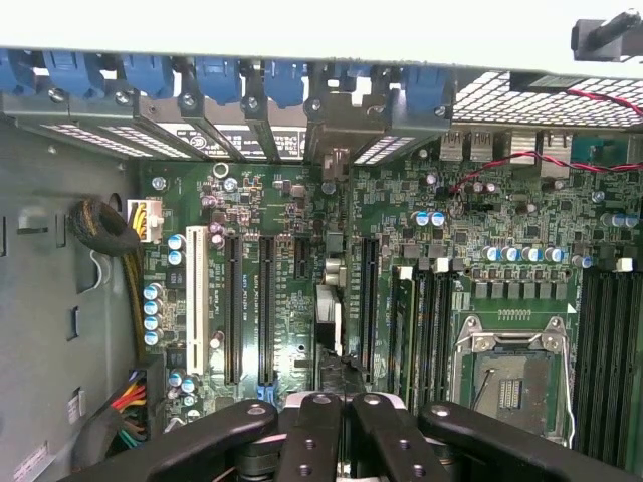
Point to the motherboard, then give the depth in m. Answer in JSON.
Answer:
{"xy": [300, 232], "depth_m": 0.240}

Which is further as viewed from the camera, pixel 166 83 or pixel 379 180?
pixel 379 180

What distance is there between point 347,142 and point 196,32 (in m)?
0.075

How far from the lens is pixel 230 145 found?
0.605ft

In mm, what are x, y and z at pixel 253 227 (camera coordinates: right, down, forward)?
(-40, -11, 238)

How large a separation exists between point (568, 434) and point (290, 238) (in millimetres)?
222

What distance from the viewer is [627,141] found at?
22.5 cm

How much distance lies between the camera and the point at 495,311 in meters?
0.250

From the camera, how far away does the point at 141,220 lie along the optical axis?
0.679 feet

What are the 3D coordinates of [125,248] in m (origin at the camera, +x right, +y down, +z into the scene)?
(-0.091, 0.001, 0.184)

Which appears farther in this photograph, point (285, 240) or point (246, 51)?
point (285, 240)

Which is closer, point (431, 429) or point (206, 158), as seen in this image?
point (431, 429)

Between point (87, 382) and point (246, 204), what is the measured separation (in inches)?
4.86

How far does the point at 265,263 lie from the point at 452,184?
124 millimetres

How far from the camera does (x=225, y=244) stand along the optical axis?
0.755ft

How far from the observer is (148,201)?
0.211 meters

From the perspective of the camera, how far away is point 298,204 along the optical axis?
0.238m

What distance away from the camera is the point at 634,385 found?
10.14 inches
